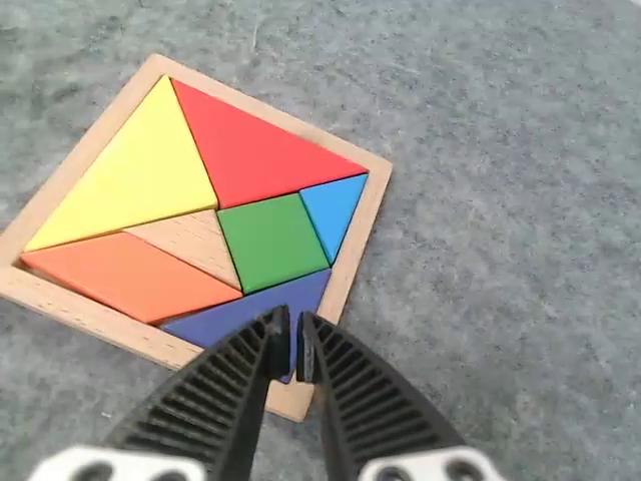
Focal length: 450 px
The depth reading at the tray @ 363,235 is 19.2 centimeters.
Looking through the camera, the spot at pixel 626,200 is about 23.7 centimeters away.
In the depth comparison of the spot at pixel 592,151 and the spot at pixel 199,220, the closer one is the spot at pixel 199,220.
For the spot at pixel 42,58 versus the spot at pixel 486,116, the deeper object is the spot at pixel 486,116.
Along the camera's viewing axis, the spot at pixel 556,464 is 17.3 centimeters out.
